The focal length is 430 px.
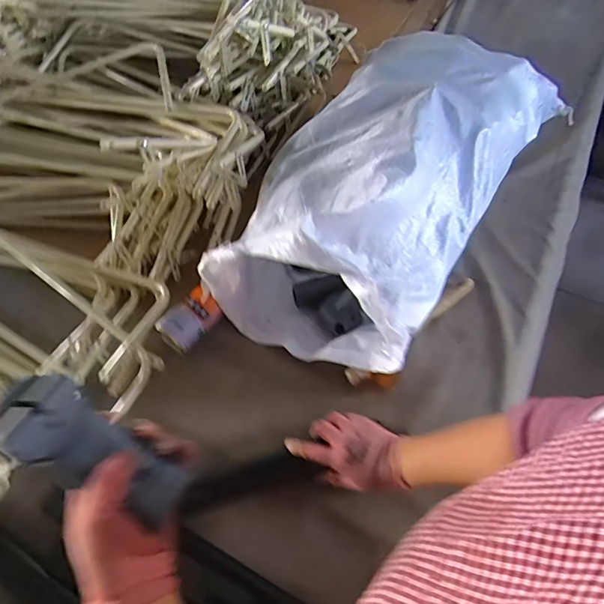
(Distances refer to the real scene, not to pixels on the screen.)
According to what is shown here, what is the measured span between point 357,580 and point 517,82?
0.88 m

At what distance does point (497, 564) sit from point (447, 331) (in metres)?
0.54

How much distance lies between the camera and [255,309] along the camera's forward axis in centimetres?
75.8

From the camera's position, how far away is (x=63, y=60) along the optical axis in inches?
39.85

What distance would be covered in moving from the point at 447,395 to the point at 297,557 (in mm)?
332

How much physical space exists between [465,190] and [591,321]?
4.081 feet

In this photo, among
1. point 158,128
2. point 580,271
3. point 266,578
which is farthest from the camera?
point 580,271

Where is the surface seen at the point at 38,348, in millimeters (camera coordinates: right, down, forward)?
(-459, 80, 750)

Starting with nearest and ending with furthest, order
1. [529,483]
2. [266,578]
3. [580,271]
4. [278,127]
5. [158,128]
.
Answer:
[529,483] → [266,578] → [158,128] → [278,127] → [580,271]

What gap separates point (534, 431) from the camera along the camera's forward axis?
0.43 m

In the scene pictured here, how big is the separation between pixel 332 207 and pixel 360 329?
20.4 centimetres

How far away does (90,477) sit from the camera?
1.105 ft

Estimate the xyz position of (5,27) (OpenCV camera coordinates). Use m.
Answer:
(-0.675, -0.626, 0.980)

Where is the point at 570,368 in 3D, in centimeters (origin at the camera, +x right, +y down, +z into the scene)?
(95.3, 23.5, 152.6)

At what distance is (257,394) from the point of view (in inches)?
27.83

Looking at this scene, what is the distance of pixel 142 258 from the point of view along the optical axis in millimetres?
789

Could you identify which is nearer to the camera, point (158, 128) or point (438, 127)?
point (438, 127)

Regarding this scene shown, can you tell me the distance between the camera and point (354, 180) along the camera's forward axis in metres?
0.62

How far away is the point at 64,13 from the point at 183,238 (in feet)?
2.29

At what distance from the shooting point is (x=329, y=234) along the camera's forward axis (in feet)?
1.80

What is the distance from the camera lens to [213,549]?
59.0 centimetres

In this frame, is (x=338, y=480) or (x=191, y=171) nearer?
(x=338, y=480)

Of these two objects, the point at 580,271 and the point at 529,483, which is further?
the point at 580,271
